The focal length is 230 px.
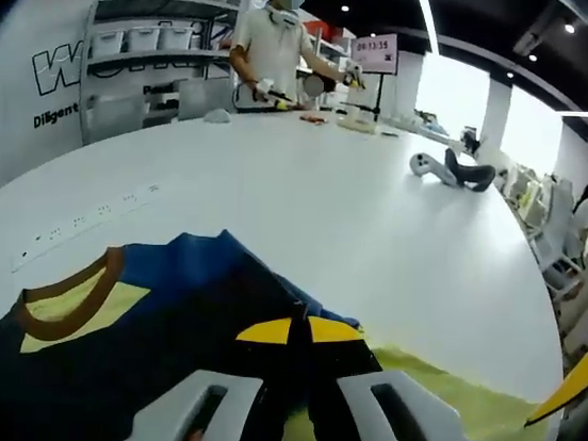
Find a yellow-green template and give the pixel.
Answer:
(461, 406)

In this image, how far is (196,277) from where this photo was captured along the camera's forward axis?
154 mm

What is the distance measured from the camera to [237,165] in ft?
1.23

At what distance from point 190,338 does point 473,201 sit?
0.56m

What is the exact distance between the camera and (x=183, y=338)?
111 millimetres

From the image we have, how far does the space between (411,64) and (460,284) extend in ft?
18.94

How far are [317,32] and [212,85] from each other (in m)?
2.10

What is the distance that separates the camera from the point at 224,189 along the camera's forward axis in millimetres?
297

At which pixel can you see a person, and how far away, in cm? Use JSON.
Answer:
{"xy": [275, 43], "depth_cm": 94.4}

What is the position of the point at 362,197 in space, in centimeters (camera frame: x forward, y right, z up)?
(32.2, 10.1, 3.4)

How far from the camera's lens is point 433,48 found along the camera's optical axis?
299.5 cm

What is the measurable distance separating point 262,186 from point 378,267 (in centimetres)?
19.2

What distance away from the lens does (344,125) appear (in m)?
0.93

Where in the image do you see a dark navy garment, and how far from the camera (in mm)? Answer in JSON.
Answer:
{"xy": [151, 337], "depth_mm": 108}

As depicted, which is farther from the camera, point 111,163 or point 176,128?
point 176,128

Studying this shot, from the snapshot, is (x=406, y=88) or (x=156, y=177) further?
(x=406, y=88)

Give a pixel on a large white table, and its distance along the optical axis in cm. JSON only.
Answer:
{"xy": [355, 218], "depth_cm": 26.7}

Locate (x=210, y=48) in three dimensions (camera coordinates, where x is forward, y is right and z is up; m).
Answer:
(2.023, -1.022, 2.085)

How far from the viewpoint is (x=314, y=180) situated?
1.165 ft

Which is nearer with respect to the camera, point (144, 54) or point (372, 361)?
point (372, 361)

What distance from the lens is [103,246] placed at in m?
0.17
